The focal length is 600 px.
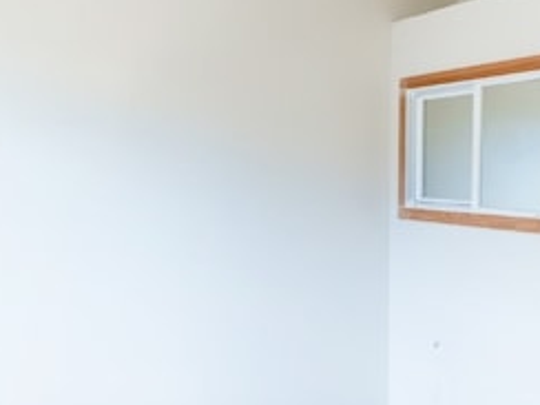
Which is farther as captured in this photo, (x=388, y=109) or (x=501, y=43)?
(x=388, y=109)

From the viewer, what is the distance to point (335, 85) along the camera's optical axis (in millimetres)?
3192

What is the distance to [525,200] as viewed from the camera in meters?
2.58

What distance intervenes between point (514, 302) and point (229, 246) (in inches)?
53.5

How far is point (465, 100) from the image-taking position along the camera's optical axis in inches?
116

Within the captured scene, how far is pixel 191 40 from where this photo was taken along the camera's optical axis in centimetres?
283

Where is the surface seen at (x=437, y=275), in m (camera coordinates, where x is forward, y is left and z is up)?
(3.08, -0.89, -0.39)

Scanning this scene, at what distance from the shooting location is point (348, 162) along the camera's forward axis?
3244 millimetres

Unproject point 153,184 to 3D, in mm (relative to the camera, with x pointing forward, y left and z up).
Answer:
(2777, 446, 73)

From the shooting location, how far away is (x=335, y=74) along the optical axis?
125 inches

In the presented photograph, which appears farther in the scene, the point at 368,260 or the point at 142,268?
the point at 368,260

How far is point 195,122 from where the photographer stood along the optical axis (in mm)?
2847

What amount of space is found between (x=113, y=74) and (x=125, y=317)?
3.27 feet

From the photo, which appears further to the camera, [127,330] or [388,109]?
[388,109]

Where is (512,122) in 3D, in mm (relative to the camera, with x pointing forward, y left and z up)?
(2660, -1143, 385)

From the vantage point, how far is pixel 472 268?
2838 mm

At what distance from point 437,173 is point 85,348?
71.4 inches

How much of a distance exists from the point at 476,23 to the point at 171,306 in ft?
6.33

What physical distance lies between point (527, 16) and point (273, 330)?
1928 millimetres

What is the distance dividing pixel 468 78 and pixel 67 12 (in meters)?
1.71

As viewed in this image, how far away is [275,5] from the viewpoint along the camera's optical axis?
300 centimetres
